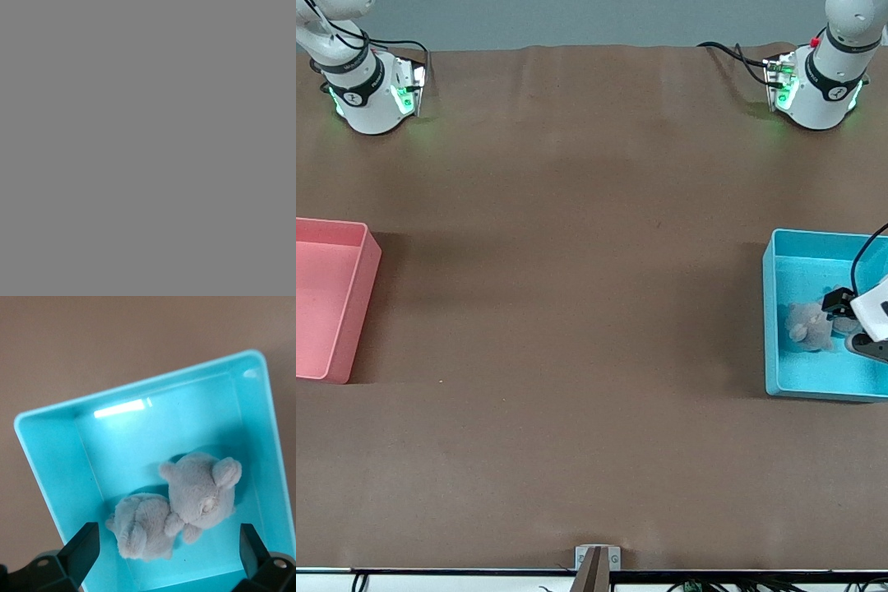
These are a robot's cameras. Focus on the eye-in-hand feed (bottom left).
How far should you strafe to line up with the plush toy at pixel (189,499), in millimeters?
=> Right: 15 millimeters.
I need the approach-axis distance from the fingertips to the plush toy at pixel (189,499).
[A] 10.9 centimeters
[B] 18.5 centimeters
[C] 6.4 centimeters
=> [A] 10.9 centimeters
